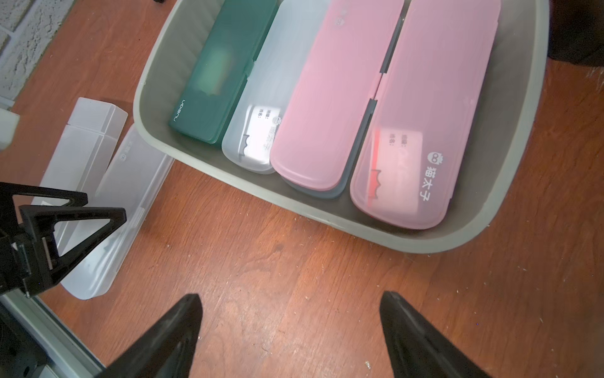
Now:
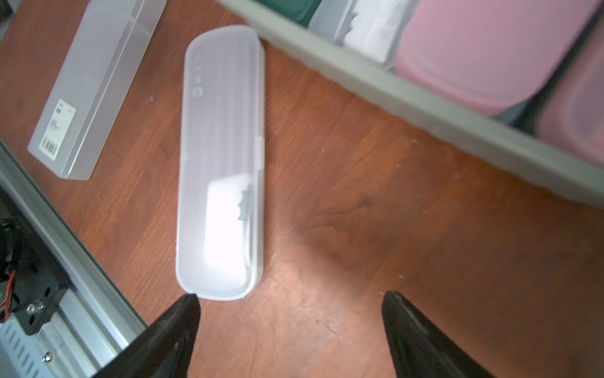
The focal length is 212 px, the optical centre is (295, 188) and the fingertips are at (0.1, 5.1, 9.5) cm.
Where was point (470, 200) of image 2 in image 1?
[339, 238]
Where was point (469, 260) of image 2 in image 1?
[344, 277]
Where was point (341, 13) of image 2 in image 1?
[240, 136]
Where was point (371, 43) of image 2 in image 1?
[259, 153]
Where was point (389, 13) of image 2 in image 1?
[268, 133]
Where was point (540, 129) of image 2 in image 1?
[349, 199]
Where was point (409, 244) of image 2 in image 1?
[308, 272]
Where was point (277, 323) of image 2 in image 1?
[226, 353]
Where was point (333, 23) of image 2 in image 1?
[235, 143]
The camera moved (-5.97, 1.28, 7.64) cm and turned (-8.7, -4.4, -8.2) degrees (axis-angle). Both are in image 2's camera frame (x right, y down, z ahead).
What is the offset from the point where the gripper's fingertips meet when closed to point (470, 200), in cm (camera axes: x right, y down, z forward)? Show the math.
In image 1: (339, 238)
Lens distortion: small
With the camera's turn undone = (339, 238) rotated by (8.7, 4.4, 8.2) degrees = (350, 212)
Shift in x = 350 - 470 = -120 px
Pixels from centre = 350 - 295 = 55 px
Depth = (focal length * move right - pixels from centre * move ahead) / shift = (212 * (-5.97) - 55 * 7.64) / (-120) = (-1265.64 - 420.2) / (-120) = -1685.84 / (-120) = 14.0 cm
Right of the camera = (x - centre x) * depth / focal length = (470 - 295) * 14.0 / 212 = 11.6 cm
Down from the camera = (y - centre y) * depth / focal length = (200 - 188) * 14.0 / 212 = 0.8 cm
From the fingertips = (right, down, depth) - fingertips = (11.6, 0.8, 14.0) - (0.1, 5.1, 9.5) = (11.5, -4.3, 4.5) cm
Between the fingers? no
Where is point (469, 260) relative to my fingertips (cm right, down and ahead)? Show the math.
In image 1: (344, 277)
Lens distortion: small
With the camera's turn undone = (344, 277) rotated by (8.7, 4.4, 8.2) degrees = (348, 249)
Shift in x = 348 - 469 = -121 px
Pixels from centre = 348 - 295 = 53 px
Depth = (focal length * move right - pixels from centre * move ahead) / shift = (212 * (-5.97) - 53 * 7.64) / (-121) = (-1265.64 - 404.92) / (-121) = -1670.56 / (-121) = 13.8 cm
Right of the camera: about 11.3 cm
Down from the camera: about 4.4 cm
From the fingertips = (right, down, depth) - fingertips = (11.3, 4.4, 13.8) - (0.1, 5.1, 9.5) = (11.2, -0.7, 4.3) cm
Between the fingers? no
